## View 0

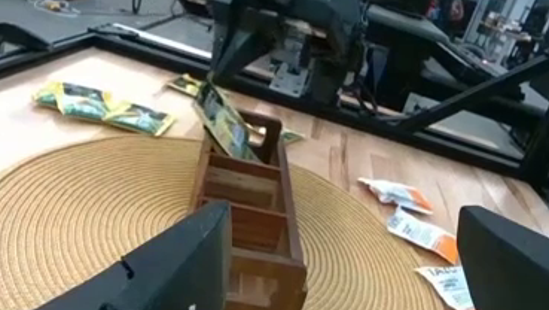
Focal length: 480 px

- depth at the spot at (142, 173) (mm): 431
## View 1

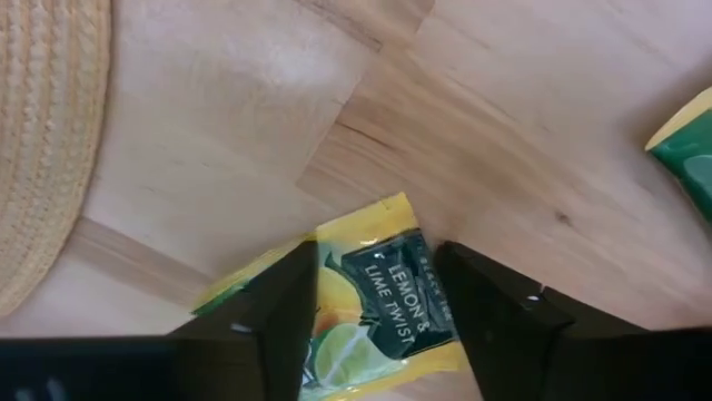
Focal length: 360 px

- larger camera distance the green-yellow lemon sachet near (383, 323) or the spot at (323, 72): green-yellow lemon sachet near (383, 323)
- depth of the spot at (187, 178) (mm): 97
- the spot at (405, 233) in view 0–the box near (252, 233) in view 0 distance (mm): 188
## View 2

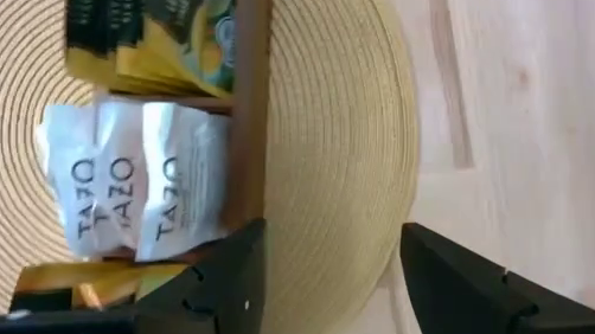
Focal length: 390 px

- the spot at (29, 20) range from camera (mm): 252
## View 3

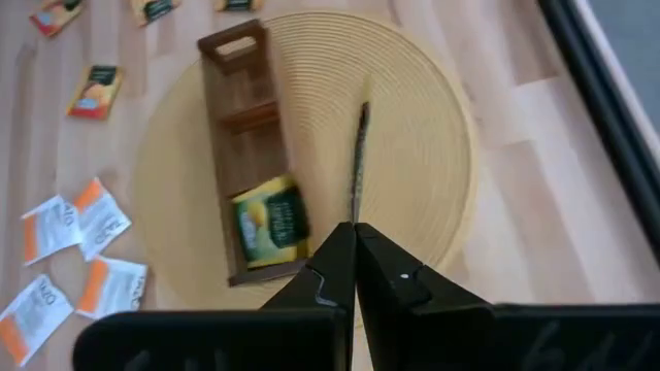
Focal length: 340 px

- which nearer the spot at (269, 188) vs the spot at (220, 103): spot at (269, 188)
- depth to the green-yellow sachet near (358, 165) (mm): 335
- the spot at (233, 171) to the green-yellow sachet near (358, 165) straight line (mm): 125
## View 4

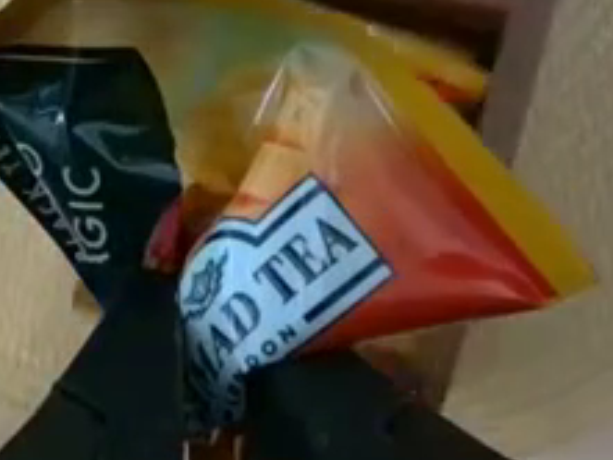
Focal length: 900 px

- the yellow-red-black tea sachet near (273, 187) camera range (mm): 91
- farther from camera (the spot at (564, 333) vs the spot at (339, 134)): spot at (564, 333)
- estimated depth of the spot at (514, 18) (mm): 189
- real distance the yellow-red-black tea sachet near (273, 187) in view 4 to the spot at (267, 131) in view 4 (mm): 6
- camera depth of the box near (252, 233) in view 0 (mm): 337
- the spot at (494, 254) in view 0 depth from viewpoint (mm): 89
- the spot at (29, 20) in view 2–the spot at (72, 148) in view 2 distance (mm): 153
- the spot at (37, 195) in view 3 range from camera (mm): 410
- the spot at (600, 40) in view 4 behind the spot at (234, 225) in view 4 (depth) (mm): 142
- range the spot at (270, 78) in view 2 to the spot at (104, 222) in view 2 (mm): 125
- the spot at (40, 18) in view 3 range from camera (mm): 486
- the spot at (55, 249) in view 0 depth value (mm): 319
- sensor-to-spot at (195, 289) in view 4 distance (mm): 92
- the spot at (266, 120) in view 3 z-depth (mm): 353
